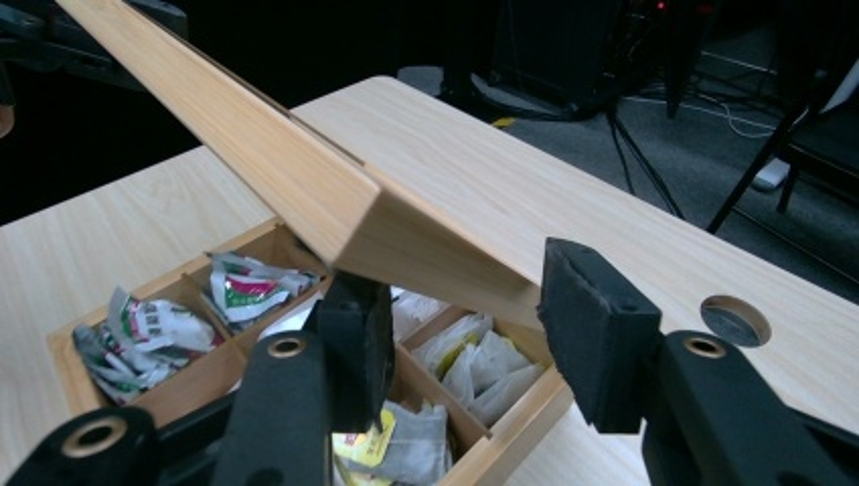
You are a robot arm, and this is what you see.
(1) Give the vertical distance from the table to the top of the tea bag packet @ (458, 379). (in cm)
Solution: 7.7
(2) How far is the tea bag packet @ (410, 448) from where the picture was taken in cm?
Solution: 22.6
